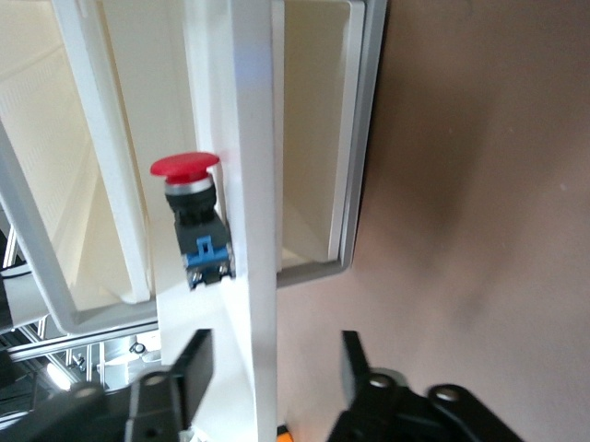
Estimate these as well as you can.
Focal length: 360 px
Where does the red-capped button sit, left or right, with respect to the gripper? left
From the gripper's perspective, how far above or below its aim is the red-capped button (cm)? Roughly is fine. Target offset 9 cm up.
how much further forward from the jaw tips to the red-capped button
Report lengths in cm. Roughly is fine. Approximately 3 cm.
